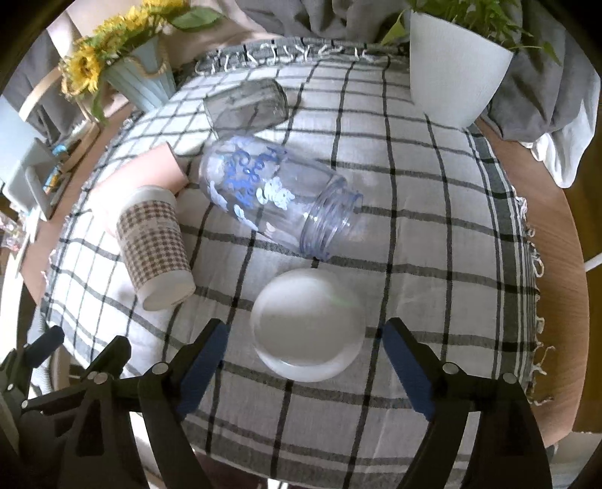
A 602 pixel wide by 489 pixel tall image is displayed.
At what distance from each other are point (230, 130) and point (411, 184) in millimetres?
209

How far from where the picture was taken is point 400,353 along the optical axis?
89 millimetres

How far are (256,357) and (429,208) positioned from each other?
0.649ft

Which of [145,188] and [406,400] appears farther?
[145,188]

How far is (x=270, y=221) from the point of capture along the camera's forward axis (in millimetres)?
146

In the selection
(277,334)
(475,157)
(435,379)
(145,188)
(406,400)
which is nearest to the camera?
(435,379)

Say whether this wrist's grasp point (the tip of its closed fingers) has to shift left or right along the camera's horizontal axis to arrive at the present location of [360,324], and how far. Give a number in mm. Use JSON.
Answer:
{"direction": "right", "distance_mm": 27}

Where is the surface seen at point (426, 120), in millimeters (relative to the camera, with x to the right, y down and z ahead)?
(164, -185, 239)

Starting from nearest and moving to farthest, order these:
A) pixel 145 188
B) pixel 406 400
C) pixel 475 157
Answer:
pixel 406 400
pixel 145 188
pixel 475 157

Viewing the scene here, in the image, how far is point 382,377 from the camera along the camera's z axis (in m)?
0.147

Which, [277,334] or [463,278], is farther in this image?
[463,278]

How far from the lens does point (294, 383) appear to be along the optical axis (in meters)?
0.152

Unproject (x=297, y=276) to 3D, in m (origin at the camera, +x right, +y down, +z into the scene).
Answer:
(-0.004, 0.009, 0.120)

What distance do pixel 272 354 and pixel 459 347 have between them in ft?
0.486

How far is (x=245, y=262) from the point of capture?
190 millimetres

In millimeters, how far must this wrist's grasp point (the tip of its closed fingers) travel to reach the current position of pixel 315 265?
63

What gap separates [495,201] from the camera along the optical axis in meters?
0.186

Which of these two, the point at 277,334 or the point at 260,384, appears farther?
the point at 260,384

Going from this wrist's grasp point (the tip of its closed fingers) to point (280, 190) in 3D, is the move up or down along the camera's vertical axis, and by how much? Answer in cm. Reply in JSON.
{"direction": "up", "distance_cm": 7.8}

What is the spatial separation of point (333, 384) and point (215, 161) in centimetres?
18.4

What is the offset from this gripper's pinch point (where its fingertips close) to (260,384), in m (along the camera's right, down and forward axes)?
(-0.034, 0.058, 0.024)

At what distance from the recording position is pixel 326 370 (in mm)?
103

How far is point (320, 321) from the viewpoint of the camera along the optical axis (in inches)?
4.22

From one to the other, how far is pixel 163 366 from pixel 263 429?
0.116 meters

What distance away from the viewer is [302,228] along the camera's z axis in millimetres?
142

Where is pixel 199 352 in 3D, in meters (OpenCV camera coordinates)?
(-0.042, 0.038, 0.082)

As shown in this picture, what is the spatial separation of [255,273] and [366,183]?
131 millimetres
